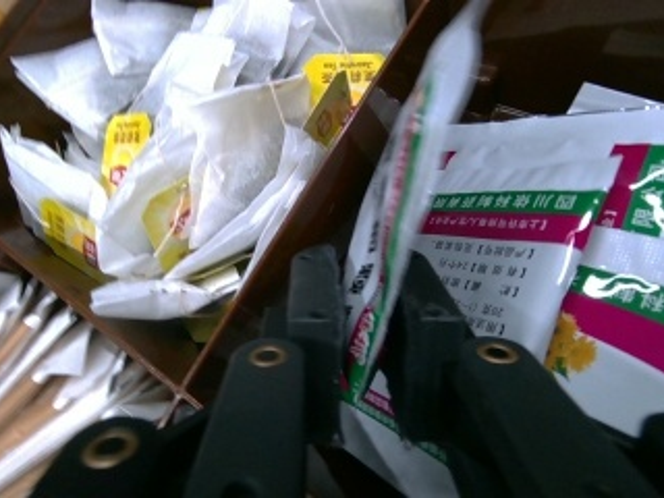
Prompt: Which object has the greater depth, the point at (42,347) or the point at (436,420)?
Response: The point at (42,347).

Prompt: please estimate depth for the point at (343,48)
Response: About 13.5 cm.

Prompt: Which is nearer to us in this shot, the point at (482,360) or the point at (463,208)?
Response: The point at (482,360).

Prompt: Along the viewing direction, how far away is the point at (364,142)?
Response: About 11.7 cm.

